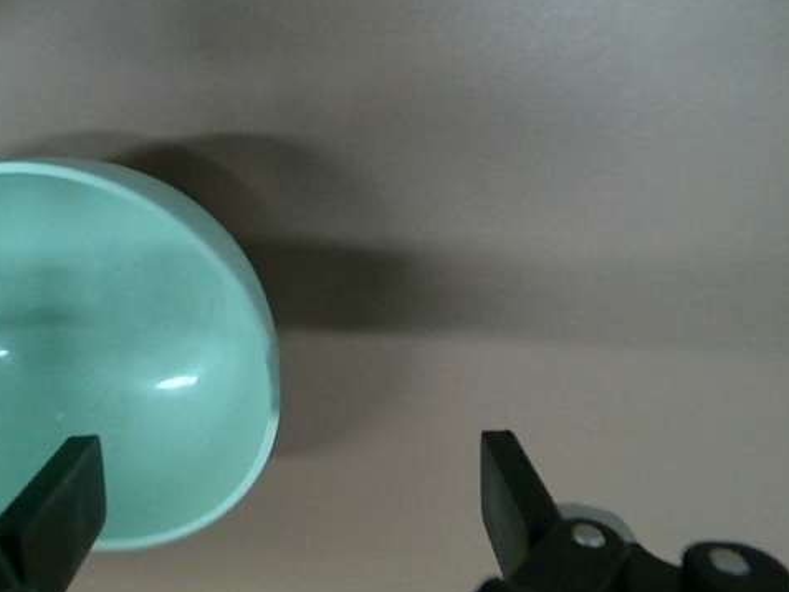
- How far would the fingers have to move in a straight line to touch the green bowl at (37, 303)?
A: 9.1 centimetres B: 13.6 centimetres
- B
